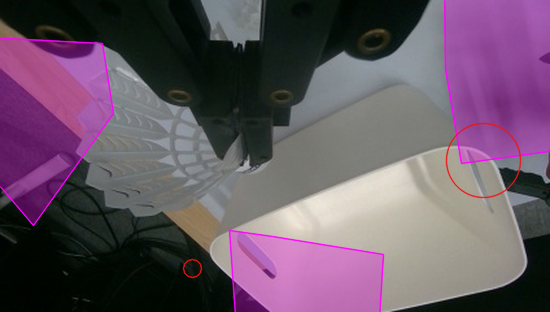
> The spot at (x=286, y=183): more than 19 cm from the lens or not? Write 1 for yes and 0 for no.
1
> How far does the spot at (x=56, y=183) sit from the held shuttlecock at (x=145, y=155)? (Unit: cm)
159.8 cm
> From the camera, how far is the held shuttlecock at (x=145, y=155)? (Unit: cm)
14.4 cm
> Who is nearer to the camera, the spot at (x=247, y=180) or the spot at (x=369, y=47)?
the spot at (x=369, y=47)
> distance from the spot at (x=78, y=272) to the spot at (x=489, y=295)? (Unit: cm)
211.8 cm
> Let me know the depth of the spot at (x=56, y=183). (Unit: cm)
137.5 cm
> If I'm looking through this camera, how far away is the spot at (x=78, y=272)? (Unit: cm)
171.2 cm
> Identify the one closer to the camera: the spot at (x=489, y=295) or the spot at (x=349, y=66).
the spot at (x=349, y=66)
